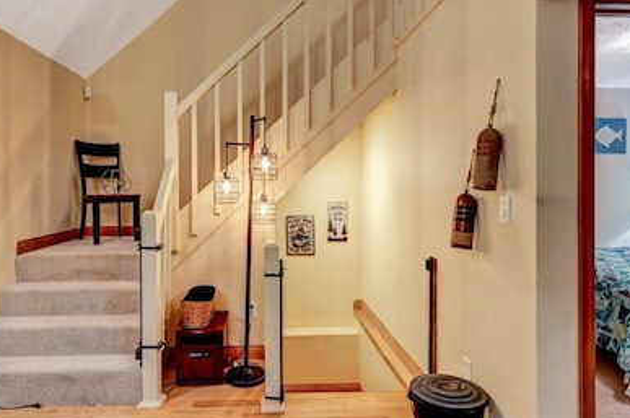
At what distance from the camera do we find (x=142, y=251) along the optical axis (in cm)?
252

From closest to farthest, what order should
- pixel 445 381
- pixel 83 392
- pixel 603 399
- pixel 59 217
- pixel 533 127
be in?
1. pixel 533 127
2. pixel 445 381
3. pixel 83 392
4. pixel 603 399
5. pixel 59 217

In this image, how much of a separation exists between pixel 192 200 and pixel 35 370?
55.6 inches

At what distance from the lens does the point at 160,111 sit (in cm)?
438

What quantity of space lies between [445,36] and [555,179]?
3.76 feet

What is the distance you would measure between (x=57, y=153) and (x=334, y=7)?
116 inches

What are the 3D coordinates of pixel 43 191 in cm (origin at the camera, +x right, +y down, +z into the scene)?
(-230, -16, 363)

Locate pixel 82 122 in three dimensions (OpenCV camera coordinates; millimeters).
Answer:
(-2306, -857, 4241)

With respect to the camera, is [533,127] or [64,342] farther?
[64,342]

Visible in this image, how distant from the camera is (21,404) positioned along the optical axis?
8.30 ft

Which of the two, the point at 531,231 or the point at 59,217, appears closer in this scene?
the point at 531,231

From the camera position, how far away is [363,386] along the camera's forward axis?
430cm

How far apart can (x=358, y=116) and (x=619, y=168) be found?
359 cm

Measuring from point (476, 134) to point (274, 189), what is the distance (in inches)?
60.8

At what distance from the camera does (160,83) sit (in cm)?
436

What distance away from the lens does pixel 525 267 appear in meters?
1.79

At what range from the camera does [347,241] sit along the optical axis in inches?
182

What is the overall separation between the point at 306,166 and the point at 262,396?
160 cm

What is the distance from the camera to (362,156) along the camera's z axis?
4.59 m

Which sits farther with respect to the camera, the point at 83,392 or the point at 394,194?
the point at 394,194

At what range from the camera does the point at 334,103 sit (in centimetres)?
335

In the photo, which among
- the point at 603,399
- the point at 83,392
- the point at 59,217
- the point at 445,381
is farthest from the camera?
the point at 59,217

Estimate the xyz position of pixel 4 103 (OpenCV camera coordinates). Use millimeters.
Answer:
(-2254, -768, 3066)
